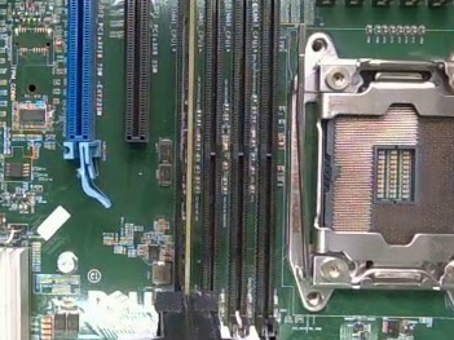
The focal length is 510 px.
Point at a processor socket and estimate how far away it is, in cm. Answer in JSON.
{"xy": [399, 179], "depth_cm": 18.7}
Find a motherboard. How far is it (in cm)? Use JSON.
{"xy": [192, 60], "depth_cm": 17.9}
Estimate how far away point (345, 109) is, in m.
0.184
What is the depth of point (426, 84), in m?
0.184
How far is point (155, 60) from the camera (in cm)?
19.0
